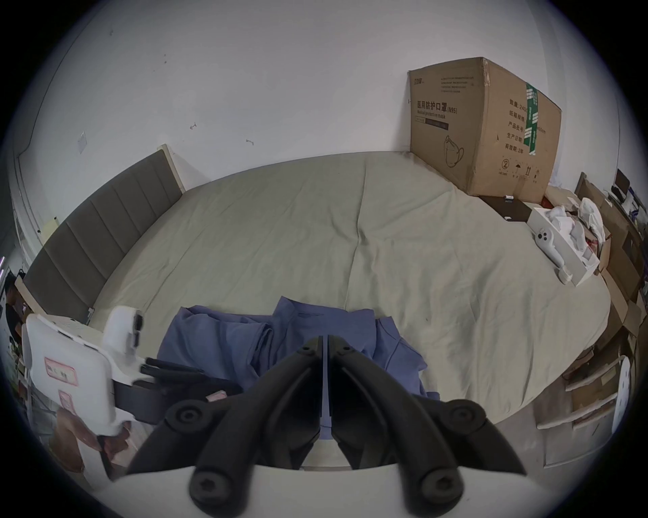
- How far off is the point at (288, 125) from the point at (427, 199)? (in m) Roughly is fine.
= 0.83
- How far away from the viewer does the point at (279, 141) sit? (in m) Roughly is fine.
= 0.93
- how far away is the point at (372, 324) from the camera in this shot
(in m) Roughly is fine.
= 0.23
